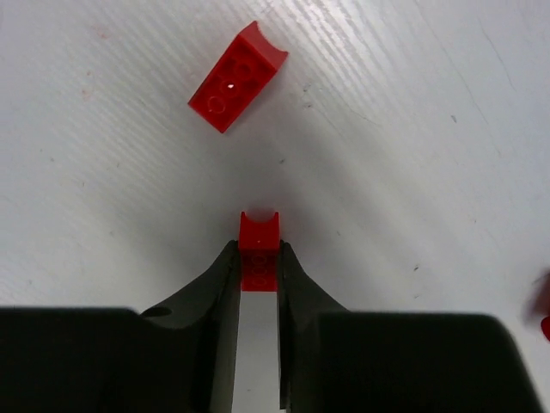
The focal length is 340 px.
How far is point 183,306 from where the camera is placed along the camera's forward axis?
3.06 inches

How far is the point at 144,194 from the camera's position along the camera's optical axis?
138 mm

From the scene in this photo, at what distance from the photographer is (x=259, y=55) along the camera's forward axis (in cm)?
10.1

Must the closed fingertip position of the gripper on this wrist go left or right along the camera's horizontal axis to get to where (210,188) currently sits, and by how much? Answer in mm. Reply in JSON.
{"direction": "left", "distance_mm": 20}

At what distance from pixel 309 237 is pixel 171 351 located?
105mm

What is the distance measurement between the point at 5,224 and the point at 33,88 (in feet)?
0.203

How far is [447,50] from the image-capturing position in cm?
11.9

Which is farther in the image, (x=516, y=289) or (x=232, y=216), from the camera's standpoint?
(x=516, y=289)

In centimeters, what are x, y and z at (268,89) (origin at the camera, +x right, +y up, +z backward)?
(-0.2, 4.5, -12.2)

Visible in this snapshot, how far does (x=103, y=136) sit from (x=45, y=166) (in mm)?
28

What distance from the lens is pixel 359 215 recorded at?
0.145 m

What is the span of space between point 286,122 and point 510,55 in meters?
0.084

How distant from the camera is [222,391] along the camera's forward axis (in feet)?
0.286

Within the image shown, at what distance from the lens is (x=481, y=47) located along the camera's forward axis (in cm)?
11.9

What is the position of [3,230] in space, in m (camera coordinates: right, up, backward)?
(-0.117, -0.008, -0.143)

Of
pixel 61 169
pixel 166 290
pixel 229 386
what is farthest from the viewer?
pixel 166 290

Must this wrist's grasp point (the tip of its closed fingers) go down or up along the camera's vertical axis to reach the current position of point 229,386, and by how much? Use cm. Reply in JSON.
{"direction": "down", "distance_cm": 3.7}

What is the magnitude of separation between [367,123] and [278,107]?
35 mm

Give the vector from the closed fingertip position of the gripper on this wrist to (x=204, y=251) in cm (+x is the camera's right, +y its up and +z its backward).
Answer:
(-2.5, -0.1, -0.1)

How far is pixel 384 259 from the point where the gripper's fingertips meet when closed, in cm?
5.7

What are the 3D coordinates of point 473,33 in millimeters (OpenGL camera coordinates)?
(70, 63, -117)

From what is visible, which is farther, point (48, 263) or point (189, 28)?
point (48, 263)

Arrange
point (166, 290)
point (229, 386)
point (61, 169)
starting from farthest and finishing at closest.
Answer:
point (166, 290) → point (61, 169) → point (229, 386)

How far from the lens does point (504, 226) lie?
15.0cm

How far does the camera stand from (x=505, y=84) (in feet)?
0.407

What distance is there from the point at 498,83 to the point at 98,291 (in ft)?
0.624
